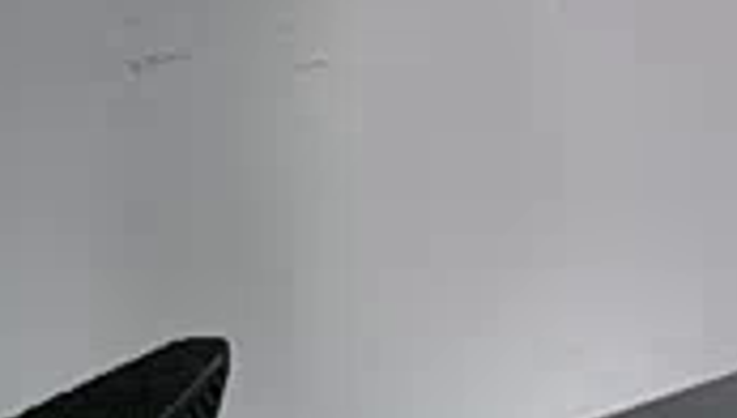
Q: How far is the point at (223, 83) from where the picture was taken? Roughly is fine.
A: 31cm
Q: What depth does the camera see the point at (372, 74) at? Roughly is fine.
A: 33cm
Q: Give the depth of the point at (232, 6) relative to the camera. Roughly is fine.
A: 32cm
